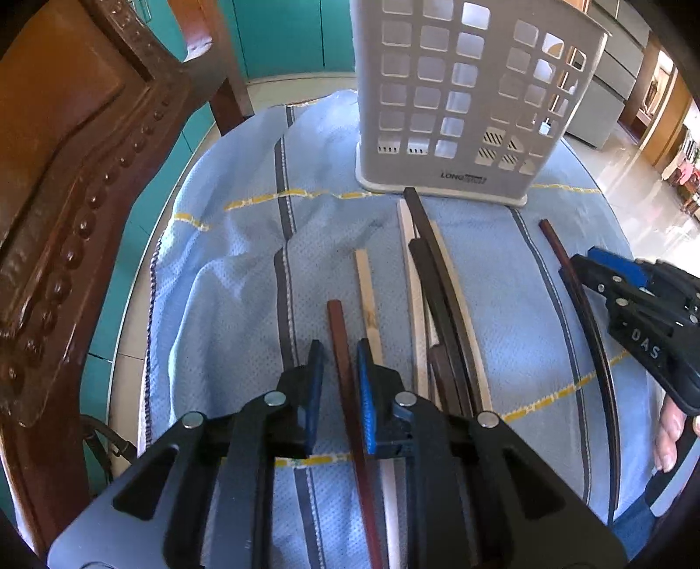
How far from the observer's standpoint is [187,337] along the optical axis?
0.384 ft

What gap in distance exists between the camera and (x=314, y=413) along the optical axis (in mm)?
80

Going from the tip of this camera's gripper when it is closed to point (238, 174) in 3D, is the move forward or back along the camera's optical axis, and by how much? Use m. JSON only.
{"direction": "forward", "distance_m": 0.039}

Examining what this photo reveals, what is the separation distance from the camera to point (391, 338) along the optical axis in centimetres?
13.0

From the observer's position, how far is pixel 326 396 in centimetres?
11.4

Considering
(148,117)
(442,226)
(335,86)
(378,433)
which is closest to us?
(378,433)

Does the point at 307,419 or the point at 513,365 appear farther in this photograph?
the point at 513,365

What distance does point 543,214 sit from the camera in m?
0.16

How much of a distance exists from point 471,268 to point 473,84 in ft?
0.34

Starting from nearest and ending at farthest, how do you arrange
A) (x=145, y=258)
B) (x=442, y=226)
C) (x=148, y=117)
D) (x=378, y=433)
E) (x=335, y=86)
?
(x=378, y=433) < (x=148, y=117) < (x=442, y=226) < (x=145, y=258) < (x=335, y=86)

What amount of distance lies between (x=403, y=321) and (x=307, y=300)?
5.0cm

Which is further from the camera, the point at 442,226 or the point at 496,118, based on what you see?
the point at 442,226

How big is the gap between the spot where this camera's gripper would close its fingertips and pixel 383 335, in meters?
0.02

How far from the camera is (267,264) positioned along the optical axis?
0.466 feet

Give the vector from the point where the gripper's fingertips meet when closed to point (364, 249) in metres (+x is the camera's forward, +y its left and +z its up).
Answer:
(0.017, -0.014, 0.053)

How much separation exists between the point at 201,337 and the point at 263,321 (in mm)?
33

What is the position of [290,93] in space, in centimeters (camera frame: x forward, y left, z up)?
(101.5, 22.5, 88.6)

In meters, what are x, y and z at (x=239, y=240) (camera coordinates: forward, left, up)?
(0.148, 0.058, 0.025)

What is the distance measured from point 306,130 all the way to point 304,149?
0.03 metres

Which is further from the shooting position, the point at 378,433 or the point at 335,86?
the point at 335,86

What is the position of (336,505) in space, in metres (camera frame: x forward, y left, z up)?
(0.091, 0.001, -0.099)

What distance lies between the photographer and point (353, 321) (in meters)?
0.13

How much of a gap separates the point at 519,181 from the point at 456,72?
0.08 m

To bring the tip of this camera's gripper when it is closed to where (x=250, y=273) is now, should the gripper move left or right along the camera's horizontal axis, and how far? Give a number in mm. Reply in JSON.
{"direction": "left", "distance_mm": 47}

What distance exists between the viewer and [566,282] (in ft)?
0.43

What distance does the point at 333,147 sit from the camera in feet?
0.61

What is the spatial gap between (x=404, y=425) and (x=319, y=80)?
145.6cm
